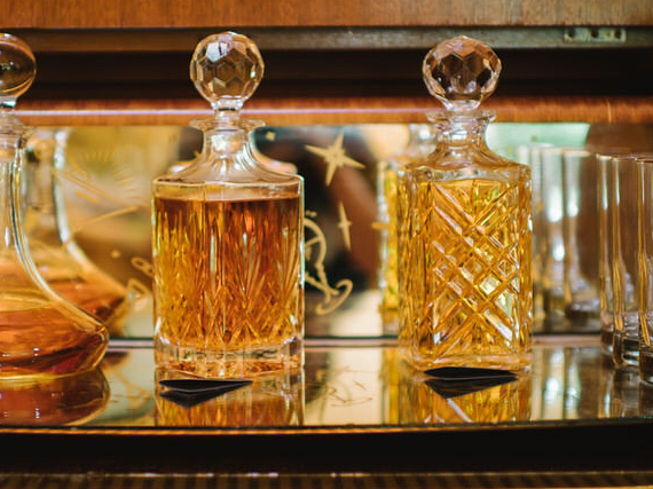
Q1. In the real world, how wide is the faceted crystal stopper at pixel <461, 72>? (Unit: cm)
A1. Somewhere near 5.3 centimeters.

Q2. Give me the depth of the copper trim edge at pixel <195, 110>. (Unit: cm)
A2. Roughly 108.4 centimeters from the viewpoint.

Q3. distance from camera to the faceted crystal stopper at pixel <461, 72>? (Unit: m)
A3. Estimated at 0.953 meters.

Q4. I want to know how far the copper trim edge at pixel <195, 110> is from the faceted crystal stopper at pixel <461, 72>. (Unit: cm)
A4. roughly 23.2 centimeters

